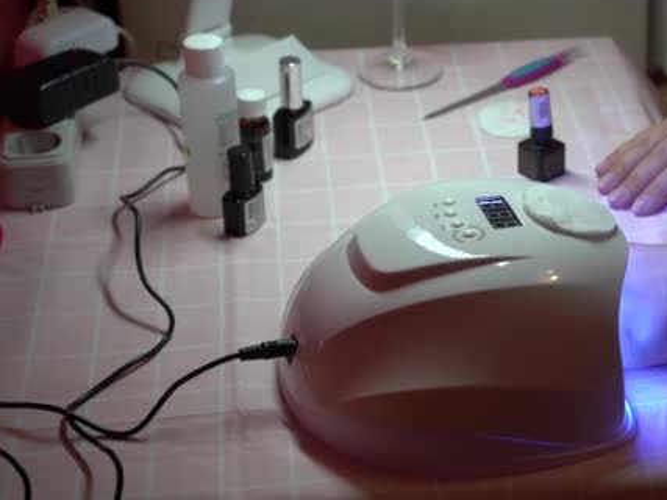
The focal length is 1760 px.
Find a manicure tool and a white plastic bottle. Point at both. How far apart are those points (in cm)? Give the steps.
Manicure tool: at (516, 78), depth ≈ 142.6 cm
White plastic bottle: at (206, 121), depth ≈ 121.7 cm
Difference in the image plane ≈ 22.3 cm
Depth difference = 142.6 − 121.7 = 20.9 cm
Straight-line distance = √(difference in the image plane² + depth difference²) = √(22.3² + 20.9²) = 30.6 cm
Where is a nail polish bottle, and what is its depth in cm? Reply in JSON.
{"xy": [292, 113], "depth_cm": 130.3}
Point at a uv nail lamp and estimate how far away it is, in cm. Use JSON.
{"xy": [463, 333], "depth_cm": 100.8}
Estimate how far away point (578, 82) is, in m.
1.436
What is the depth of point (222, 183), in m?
1.236
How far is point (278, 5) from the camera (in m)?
1.611
